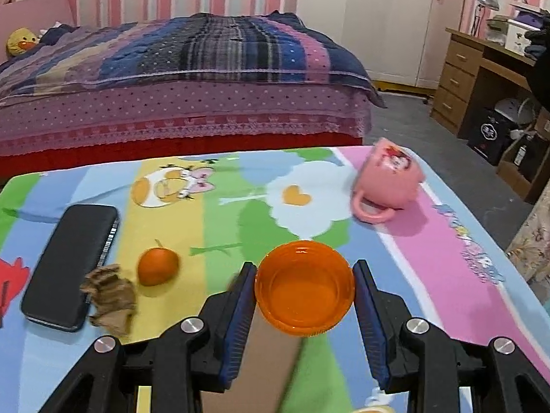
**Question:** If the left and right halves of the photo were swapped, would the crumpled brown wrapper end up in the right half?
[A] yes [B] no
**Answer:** [A]

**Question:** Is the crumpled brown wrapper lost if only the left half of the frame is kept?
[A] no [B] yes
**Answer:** [A]

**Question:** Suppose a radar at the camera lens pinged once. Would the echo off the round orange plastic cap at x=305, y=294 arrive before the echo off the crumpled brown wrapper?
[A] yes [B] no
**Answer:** [A]

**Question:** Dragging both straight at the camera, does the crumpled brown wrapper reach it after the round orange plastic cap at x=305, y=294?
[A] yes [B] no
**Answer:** [A]

